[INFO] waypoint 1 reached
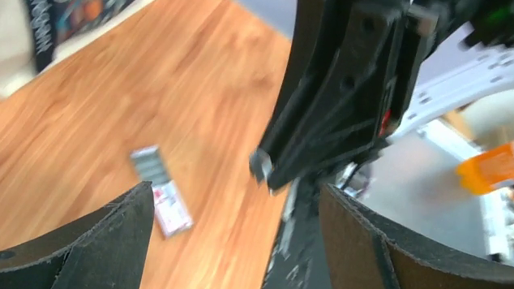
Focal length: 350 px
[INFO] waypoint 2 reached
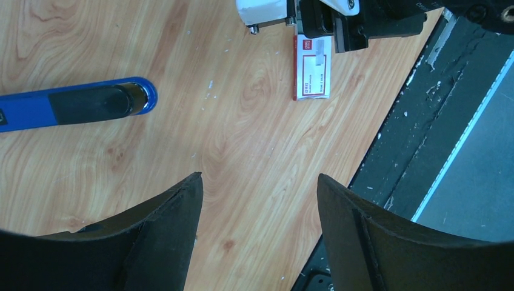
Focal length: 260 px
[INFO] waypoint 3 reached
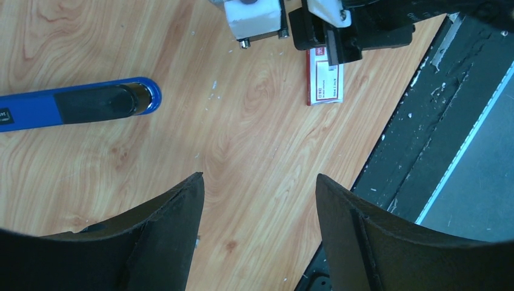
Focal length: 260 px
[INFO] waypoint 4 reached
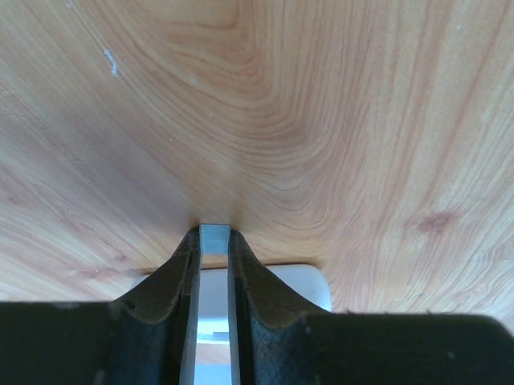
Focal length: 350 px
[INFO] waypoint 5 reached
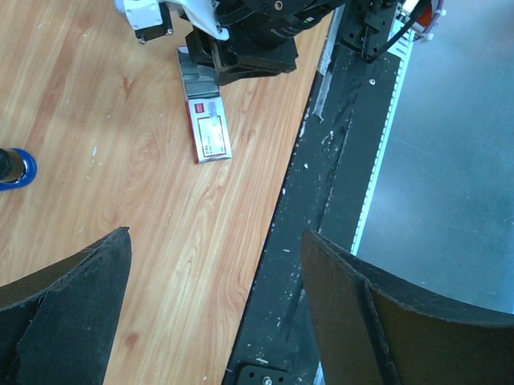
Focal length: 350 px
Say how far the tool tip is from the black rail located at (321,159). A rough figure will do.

32 cm.

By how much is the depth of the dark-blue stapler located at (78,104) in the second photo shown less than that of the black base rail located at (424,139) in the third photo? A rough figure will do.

14 cm.

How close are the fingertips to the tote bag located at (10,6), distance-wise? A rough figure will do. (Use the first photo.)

36 cm.

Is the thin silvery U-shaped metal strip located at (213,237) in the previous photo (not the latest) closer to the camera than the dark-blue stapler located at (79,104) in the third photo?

Yes.

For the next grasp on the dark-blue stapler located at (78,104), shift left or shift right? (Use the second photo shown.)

Left.

